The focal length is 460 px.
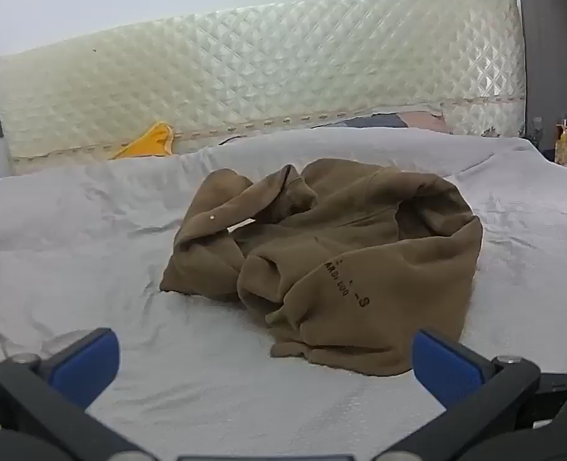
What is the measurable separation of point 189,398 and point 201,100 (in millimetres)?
1024

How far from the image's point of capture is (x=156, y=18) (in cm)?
133.2

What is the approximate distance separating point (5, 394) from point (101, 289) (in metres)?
0.823

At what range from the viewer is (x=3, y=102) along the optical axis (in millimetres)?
1287

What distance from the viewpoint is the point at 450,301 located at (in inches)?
24.51

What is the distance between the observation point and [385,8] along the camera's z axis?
1340mm

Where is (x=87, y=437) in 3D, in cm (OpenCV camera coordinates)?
(-3.0, 3.2, 6.1)

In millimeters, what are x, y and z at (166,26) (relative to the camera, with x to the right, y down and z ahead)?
(-362, -632, 1284)

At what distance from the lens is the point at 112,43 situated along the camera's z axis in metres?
1.277

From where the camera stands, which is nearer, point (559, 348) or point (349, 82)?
point (559, 348)

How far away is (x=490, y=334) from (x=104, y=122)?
1.250 m

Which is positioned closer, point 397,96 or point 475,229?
point 475,229

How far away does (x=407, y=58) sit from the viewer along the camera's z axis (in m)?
1.388

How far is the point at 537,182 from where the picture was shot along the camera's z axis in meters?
0.996

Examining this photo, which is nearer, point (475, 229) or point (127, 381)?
point (127, 381)

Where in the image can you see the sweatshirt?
(333,249)

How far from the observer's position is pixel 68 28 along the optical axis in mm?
1302

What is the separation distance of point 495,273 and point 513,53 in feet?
3.693
